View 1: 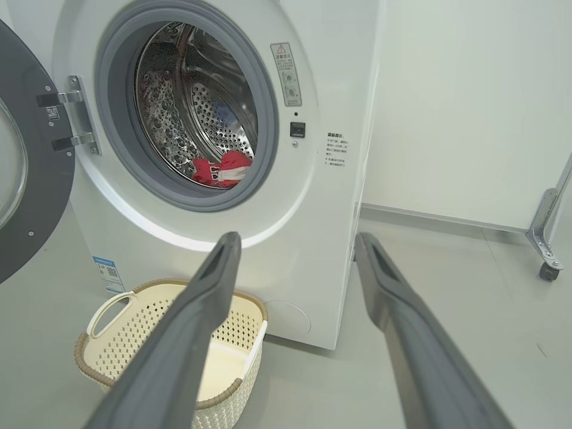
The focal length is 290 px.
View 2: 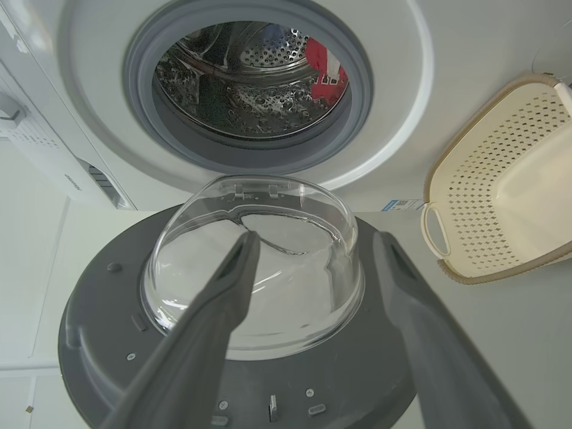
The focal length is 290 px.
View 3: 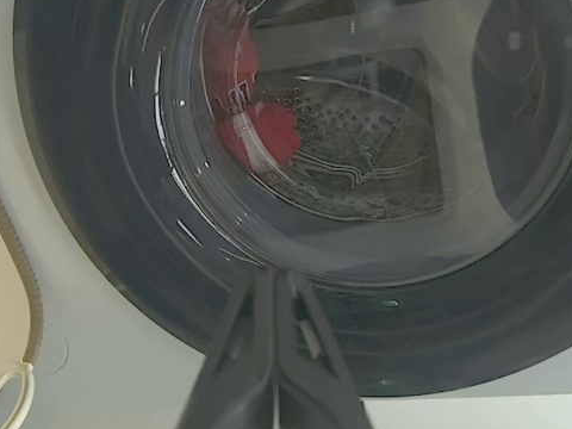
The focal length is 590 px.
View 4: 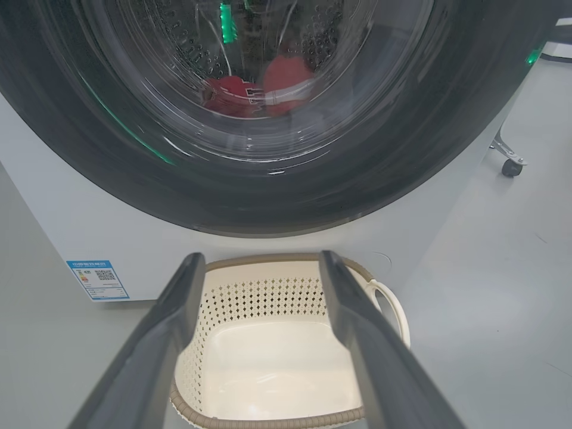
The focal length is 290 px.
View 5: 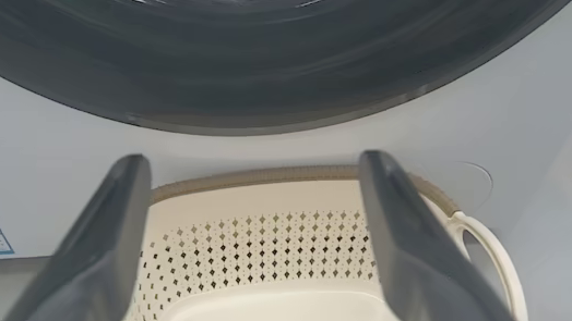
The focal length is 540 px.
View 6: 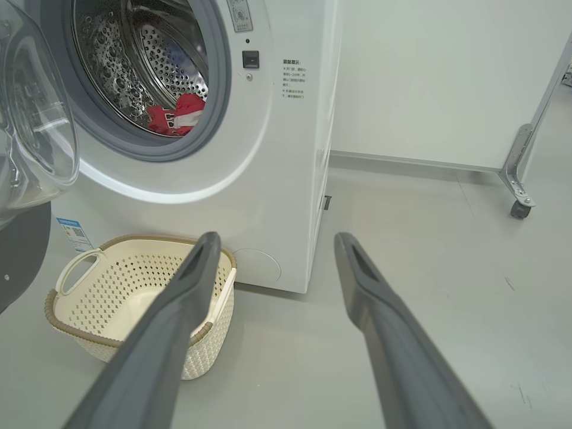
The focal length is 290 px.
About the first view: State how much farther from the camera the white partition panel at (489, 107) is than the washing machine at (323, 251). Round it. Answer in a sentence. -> Relative to the washing machine at (323, 251), the white partition panel at (489, 107) is further back by 0.32 metres.
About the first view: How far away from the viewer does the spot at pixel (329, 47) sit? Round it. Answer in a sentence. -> The spot at pixel (329, 47) has a depth from the camera of 0.33 metres.
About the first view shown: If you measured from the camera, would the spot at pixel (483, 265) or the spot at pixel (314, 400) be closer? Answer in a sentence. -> Between the spot at pixel (483, 265) and the spot at pixel (314, 400), the lens is nearest to the spot at pixel (314, 400).
